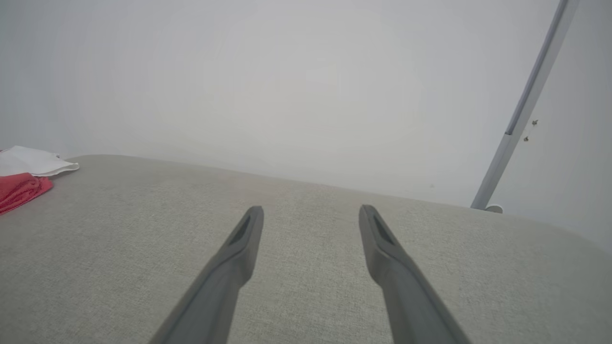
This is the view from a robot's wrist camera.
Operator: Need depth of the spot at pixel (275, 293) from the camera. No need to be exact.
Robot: Its depth is about 0.23 m.
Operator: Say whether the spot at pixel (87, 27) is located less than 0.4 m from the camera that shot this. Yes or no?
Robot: no
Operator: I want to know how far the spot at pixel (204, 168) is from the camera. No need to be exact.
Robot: 0.48 m from the camera.
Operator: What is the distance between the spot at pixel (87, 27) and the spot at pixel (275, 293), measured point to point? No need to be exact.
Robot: About 0.77 m.
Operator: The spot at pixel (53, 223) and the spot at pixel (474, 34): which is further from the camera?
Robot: It's the spot at pixel (474, 34).
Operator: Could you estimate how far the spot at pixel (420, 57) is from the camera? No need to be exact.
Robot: Maybe 0.45 m.
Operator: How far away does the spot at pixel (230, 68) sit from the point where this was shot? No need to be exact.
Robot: About 0.53 m from the camera.
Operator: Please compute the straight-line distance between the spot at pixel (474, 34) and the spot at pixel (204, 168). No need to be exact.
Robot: Roughly 0.57 m.
